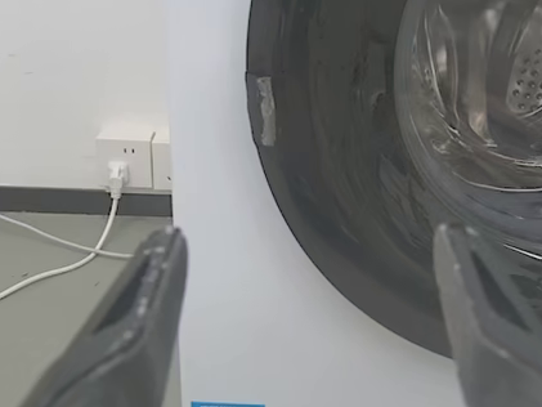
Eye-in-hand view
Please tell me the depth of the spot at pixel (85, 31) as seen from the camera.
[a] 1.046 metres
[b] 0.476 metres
a
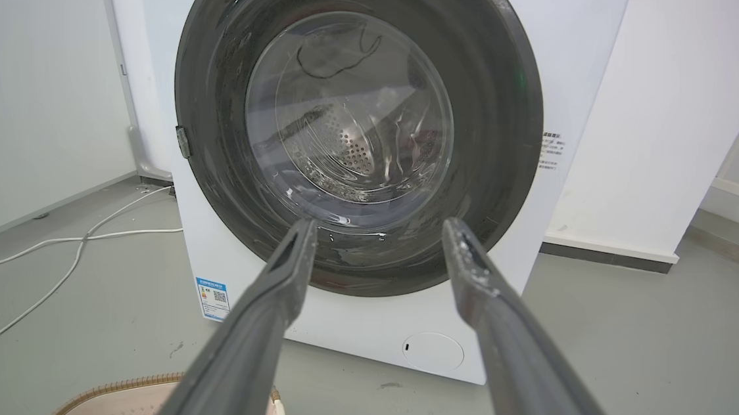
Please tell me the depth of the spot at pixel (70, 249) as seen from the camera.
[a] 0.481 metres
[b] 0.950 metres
b
